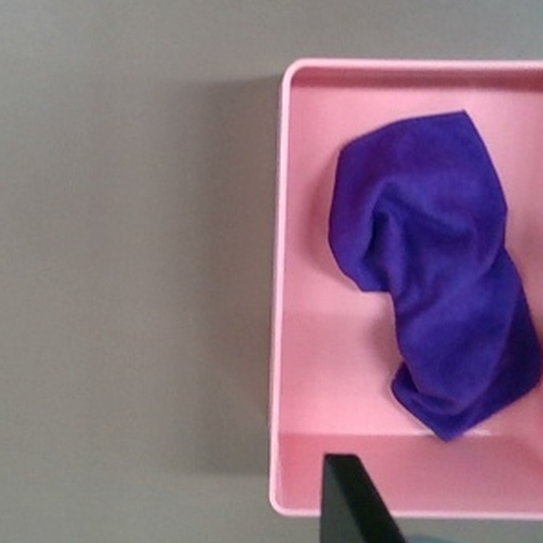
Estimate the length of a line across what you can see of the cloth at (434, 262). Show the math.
Physical size ~ 25.3 cm
Opposite edges: (380, 128), (494, 412)
Size in pixels = sqrt((494 - 380)**2 + (412 - 128)**2) = 306 px
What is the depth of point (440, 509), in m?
0.50
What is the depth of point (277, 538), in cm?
62.2
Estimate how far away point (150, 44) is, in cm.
54.0
